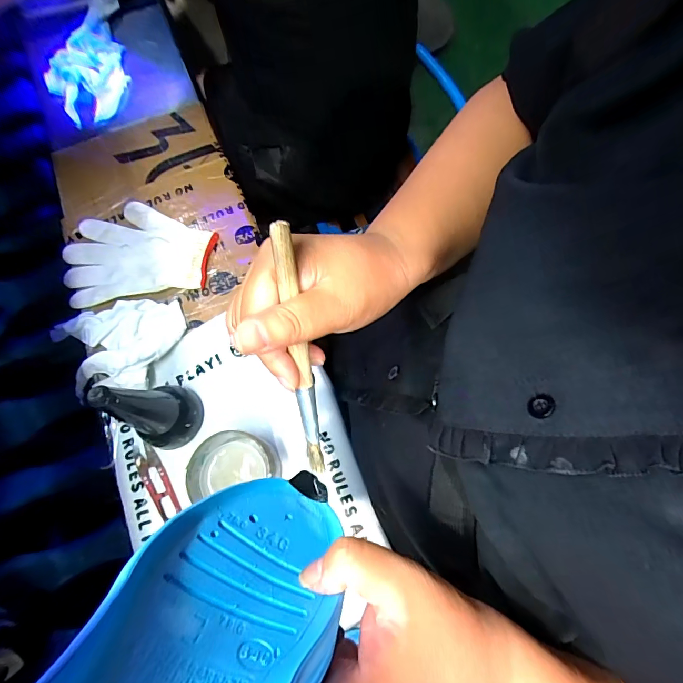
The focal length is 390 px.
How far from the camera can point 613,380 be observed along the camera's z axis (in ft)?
0.555

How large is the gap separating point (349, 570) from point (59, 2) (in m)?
0.961

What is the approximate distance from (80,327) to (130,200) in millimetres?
189

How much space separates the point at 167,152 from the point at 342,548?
0.606 meters

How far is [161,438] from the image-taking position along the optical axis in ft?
1.348

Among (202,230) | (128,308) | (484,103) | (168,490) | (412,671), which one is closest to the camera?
(412,671)

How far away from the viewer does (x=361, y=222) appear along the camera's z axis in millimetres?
803

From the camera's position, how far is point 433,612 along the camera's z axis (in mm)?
177

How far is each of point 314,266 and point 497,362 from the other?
0.108m

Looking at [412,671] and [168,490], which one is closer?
[412,671]

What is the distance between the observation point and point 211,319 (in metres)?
0.486

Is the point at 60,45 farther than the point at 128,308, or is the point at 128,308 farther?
the point at 60,45

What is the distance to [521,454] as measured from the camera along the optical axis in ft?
0.573

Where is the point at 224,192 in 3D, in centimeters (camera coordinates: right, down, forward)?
(-16.7, -21.3, 55.4)

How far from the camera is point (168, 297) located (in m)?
0.497

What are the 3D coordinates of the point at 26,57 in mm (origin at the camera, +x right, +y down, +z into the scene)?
(-547, -494, 673)

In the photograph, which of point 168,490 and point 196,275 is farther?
point 196,275

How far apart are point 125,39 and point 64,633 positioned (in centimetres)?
86.5

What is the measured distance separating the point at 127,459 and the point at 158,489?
5.2cm

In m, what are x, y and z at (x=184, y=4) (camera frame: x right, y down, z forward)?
(-0.388, -0.834, 0.961)

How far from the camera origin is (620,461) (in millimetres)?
151

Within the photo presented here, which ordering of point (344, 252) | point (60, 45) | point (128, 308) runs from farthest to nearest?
point (60, 45)
point (128, 308)
point (344, 252)

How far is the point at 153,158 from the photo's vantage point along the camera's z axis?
0.574 metres
